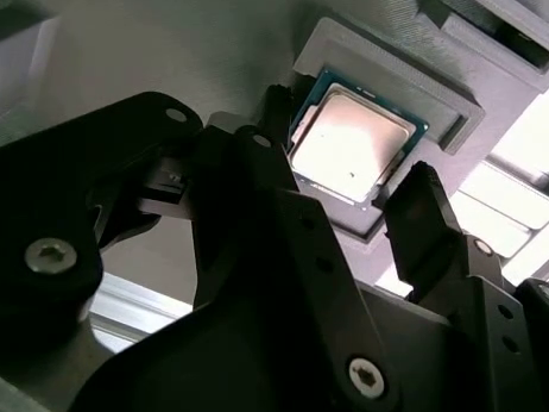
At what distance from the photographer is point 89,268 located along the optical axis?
0.070 metres

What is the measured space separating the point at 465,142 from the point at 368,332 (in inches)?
4.11

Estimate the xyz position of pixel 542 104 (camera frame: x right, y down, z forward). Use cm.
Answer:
(9.1, -3.5, 15.1)

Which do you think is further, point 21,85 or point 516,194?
point 516,194

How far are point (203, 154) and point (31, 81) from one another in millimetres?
78

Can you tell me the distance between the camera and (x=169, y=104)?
4.46 inches

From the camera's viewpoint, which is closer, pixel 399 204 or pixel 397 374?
pixel 397 374

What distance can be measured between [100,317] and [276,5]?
16.7 cm

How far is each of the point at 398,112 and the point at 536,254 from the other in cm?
10.0

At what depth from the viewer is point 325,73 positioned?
5.23 inches

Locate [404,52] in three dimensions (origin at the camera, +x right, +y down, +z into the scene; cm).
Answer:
(4.0, -4.7, 13.8)

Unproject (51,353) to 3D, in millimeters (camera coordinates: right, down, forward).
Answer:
(-29, 19, 65)

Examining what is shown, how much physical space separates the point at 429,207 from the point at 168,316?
0.141 meters

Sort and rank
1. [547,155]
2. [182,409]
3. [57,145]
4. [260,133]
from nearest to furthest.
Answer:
[182,409]
[57,145]
[260,133]
[547,155]

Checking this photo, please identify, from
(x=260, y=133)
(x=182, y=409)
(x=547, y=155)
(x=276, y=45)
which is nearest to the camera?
(x=182, y=409)

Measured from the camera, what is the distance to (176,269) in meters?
0.197

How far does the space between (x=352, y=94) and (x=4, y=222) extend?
0.095 m

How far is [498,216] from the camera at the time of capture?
0.587ft

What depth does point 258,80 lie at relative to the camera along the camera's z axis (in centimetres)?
14.7

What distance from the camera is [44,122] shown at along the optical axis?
0.162 m

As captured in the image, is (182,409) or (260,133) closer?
(182,409)

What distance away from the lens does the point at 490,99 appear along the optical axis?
0.472 feet

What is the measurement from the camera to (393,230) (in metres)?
0.147
